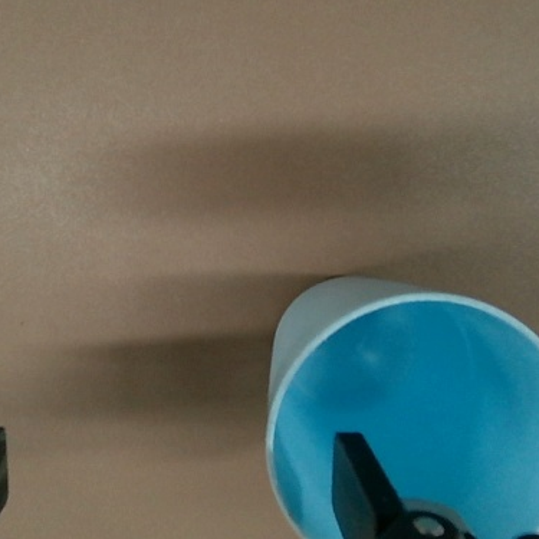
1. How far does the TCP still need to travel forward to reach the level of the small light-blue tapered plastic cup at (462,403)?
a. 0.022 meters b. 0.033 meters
a.
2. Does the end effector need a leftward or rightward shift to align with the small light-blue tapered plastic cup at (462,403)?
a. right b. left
a.
